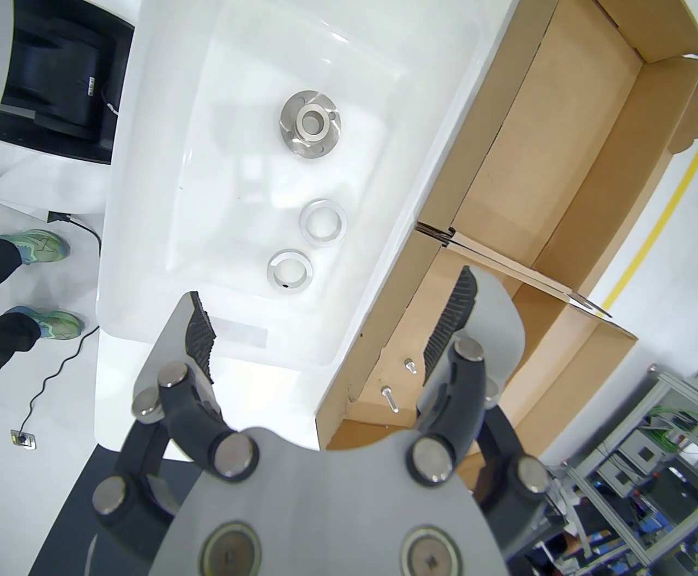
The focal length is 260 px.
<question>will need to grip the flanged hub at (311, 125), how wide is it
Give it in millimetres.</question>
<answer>around 55 millimeters</answer>
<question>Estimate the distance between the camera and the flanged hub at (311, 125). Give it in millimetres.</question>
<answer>around 227 millimeters</answer>
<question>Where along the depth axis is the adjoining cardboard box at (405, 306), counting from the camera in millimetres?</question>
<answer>around 270 millimeters</answer>
